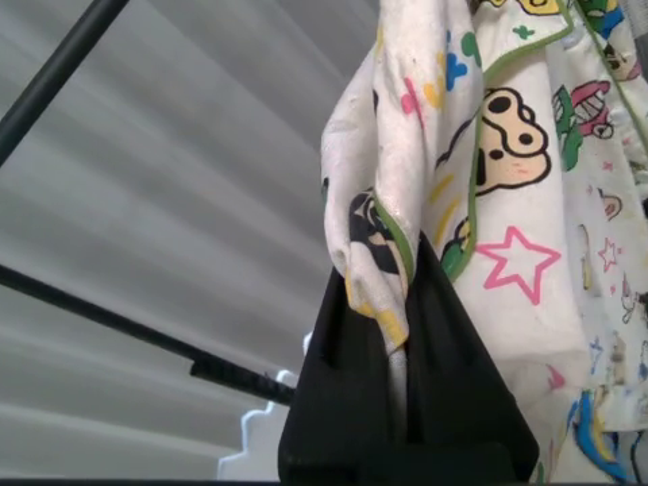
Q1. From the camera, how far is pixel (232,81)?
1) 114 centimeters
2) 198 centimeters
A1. 1

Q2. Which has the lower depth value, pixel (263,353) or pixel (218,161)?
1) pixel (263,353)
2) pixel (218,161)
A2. 2

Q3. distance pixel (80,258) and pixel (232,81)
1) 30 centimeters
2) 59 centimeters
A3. 2

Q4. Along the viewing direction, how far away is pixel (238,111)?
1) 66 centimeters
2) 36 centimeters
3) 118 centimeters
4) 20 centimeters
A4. 3

